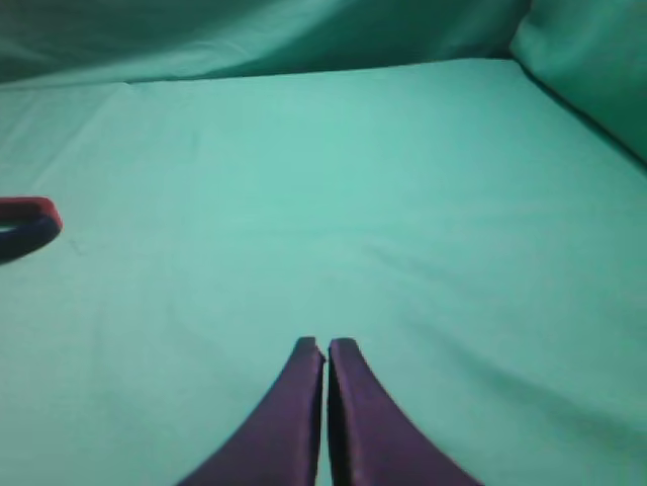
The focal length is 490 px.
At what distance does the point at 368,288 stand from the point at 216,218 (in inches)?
5.54

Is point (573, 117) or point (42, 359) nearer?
point (42, 359)

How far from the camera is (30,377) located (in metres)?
0.281

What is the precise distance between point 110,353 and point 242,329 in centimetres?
7.7

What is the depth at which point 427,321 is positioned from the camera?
30.0 centimetres

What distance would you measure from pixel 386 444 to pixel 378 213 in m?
0.316

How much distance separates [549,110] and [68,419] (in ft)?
1.552

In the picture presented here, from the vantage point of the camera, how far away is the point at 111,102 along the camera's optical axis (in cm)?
55.8

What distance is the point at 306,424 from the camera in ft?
0.255

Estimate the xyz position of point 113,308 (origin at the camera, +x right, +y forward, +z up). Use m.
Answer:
(-0.136, 0.321, -0.054)

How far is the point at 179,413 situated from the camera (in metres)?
0.260

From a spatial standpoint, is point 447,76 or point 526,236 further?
point 447,76

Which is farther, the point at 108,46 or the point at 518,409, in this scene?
the point at 108,46

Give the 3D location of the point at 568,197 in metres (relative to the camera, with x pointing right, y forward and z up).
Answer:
(0.186, 0.383, 0.020)

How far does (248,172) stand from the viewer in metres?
0.441

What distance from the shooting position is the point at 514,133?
46.2 cm

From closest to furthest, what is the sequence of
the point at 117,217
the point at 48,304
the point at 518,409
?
the point at 518,409 → the point at 48,304 → the point at 117,217

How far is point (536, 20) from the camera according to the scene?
52.8cm

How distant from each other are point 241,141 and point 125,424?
293 mm

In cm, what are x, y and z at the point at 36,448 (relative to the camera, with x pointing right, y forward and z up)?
(-14.4, 24.8, -11.1)

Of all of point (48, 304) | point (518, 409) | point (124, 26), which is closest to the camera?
point (518, 409)

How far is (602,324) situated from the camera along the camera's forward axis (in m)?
0.291

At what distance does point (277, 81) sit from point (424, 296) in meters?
0.356
